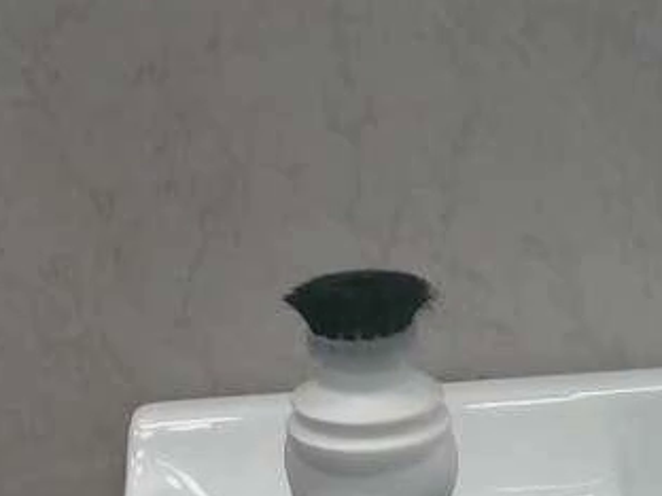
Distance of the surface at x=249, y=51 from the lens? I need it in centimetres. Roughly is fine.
36
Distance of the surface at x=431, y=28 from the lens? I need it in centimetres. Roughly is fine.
36
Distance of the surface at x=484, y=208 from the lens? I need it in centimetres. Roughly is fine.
38
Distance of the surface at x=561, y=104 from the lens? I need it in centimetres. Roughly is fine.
37
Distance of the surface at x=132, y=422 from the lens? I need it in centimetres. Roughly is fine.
37
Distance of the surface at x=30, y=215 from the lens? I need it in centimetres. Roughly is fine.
37
